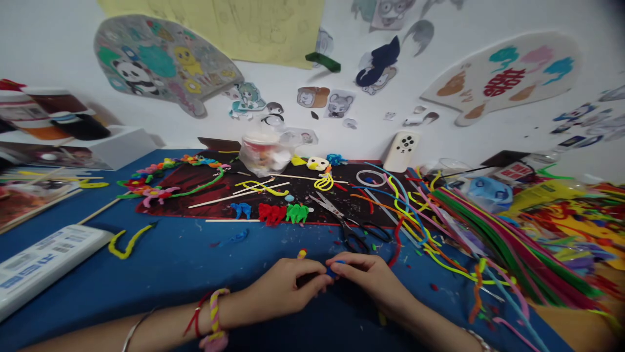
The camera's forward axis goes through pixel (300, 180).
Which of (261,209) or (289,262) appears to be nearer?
(289,262)

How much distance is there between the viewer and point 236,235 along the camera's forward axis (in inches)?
11.35

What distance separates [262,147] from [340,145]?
286 mm

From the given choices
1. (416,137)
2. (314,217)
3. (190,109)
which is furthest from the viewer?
(416,137)

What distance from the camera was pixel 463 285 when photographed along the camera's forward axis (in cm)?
27.2

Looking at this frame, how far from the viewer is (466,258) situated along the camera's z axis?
1.038 ft

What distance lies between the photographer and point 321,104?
1.381 ft

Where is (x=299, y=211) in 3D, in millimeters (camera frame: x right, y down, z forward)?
(-3, 89, 332)

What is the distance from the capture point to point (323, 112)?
437 mm

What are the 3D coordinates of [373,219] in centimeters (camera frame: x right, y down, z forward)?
(16.6, 11.9, 35.4)

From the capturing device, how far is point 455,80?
1.198 feet

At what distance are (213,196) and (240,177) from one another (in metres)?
0.092

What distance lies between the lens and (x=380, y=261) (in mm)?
227

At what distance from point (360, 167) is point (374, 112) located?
0.222 m

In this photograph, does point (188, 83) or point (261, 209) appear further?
point (188, 83)

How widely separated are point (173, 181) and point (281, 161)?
270mm

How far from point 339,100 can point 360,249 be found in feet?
1.544

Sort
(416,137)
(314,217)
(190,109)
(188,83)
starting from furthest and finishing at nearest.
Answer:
(416,137)
(190,109)
(188,83)
(314,217)

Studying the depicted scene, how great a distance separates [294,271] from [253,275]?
9.8 cm

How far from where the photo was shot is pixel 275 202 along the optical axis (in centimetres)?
36.2

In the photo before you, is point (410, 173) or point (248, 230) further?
point (410, 173)

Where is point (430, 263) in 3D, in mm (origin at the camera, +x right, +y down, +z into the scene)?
(246, 209, 293)

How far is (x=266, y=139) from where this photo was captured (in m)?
0.353
